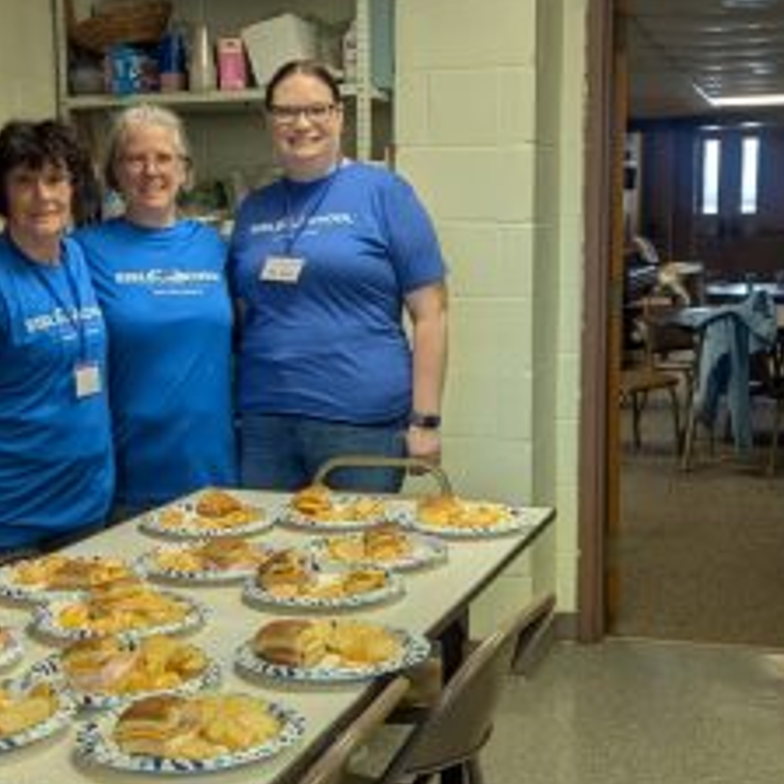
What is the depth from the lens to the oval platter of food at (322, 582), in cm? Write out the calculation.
Edge pixels: (250, 577), (397, 597)
Physical size across the line of sight ≈ 24.5 cm
Size in the image = √((397 − 250)² + (597 − 577)²) = 148 px
Focal length ≈ 1440 px
Depth = focal length × physical size ÷ size in the image = 1440 × 24.5 ÷ 148 = 238.4 cm
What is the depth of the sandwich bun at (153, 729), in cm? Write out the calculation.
Edge pixels: (114, 725), (182, 725)
Physical size across the line of sight ≈ 8.3 cm
Size in the image = 182 − 114 = 68 px
Depth = focal length × physical size ÷ size in the image = 1440 × 8.3 ÷ 68 = 175.8 cm
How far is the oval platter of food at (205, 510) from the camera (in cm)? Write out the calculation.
Edge pixels: (136, 522), (272, 511)
Physical size across the line of sight ≈ 27.6 cm
Size in the image = √((272 − 136)² + (522 − 511)²) = 136 px
Depth = focal length × physical size ÷ size in the image = 1440 × 27.6 ÷ 136 = 292.2 cm
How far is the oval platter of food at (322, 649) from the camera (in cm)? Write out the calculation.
Edge pixels: (238, 653), (429, 649)
Physical size across the line of sight ≈ 27.2 cm
Size in the image = √((429 − 238)² + (653 − 649)²) = 191 px
Depth = focal length × physical size ÷ size in the image = 1440 × 27.2 ÷ 191 = 205.1 cm
